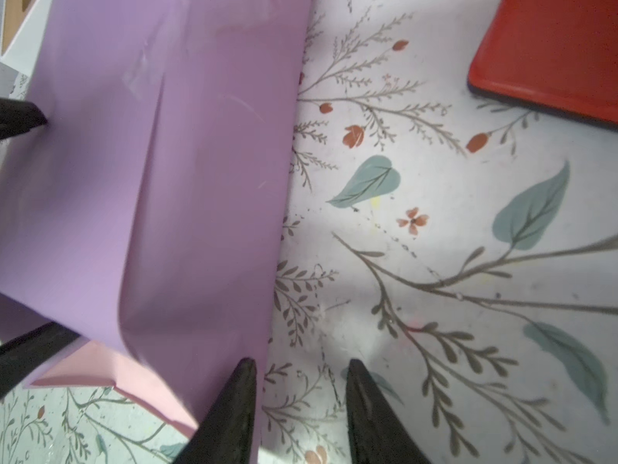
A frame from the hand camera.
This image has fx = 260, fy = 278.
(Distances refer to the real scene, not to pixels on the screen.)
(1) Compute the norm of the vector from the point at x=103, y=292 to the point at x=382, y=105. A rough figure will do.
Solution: Roughly 13 centimeters
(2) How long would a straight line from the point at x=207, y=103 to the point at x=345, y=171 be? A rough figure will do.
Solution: Roughly 7 centimeters
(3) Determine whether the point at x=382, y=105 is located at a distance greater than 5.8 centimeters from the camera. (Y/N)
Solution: Y
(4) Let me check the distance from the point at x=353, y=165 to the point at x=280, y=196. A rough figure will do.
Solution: Roughly 4 centimeters
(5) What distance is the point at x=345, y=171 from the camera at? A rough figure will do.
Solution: Roughly 13 centimeters
